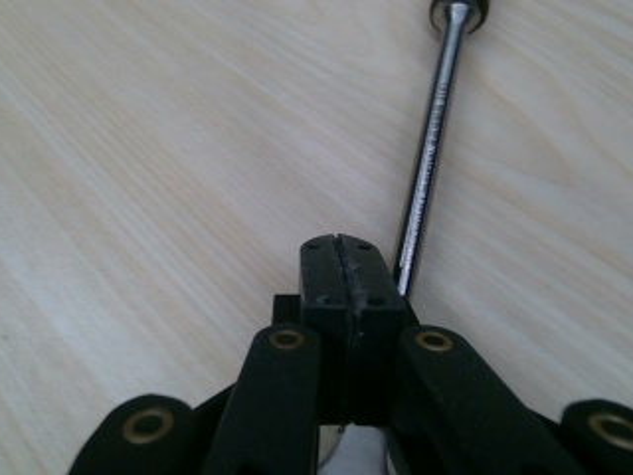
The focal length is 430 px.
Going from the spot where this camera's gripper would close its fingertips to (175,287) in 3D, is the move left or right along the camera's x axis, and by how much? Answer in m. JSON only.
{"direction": "left", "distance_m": 0.042}

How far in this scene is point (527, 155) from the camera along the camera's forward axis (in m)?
0.13

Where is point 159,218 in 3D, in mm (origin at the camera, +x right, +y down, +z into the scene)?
(-47, -6, 125)

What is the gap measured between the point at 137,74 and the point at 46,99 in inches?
1.24

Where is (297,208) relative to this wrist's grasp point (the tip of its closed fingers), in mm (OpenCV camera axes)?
(-8, -15, 13)

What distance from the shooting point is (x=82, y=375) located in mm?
111

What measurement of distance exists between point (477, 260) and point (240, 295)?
0.07 metres

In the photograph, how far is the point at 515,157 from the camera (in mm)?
132

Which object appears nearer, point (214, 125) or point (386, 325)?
point (386, 325)

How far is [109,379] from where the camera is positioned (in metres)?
0.11

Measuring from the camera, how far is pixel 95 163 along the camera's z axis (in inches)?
5.14

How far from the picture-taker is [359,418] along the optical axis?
0.08 meters

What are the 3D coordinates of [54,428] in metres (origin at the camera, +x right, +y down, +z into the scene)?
(-0.068, 0.049, 0.106)

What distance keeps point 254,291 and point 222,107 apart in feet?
0.20

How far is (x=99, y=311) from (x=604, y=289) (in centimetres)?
13.8

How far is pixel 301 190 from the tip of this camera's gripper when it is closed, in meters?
0.03

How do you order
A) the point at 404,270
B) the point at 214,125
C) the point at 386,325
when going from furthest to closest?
1. the point at 214,125
2. the point at 404,270
3. the point at 386,325

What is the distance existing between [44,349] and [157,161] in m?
0.06

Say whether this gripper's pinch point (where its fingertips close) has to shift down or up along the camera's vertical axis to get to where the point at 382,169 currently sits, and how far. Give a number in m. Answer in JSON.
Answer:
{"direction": "up", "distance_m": 0.027}

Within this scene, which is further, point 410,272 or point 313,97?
point 313,97

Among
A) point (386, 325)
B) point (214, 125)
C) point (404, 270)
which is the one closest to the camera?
point (386, 325)

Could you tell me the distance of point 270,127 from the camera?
135 millimetres

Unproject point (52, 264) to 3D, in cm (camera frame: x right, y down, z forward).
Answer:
(-7.7, 0.8, 12.0)

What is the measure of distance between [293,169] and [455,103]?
5.5cm

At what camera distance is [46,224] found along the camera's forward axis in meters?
0.12

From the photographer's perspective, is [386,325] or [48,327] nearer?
[386,325]

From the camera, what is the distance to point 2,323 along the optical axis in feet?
0.38
